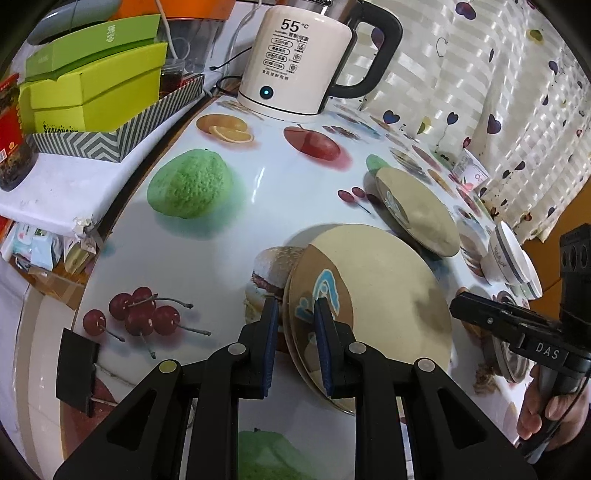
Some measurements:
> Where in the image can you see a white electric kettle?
x=299, y=62
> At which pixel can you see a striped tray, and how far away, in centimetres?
x=127, y=140, 16.3 centimetres
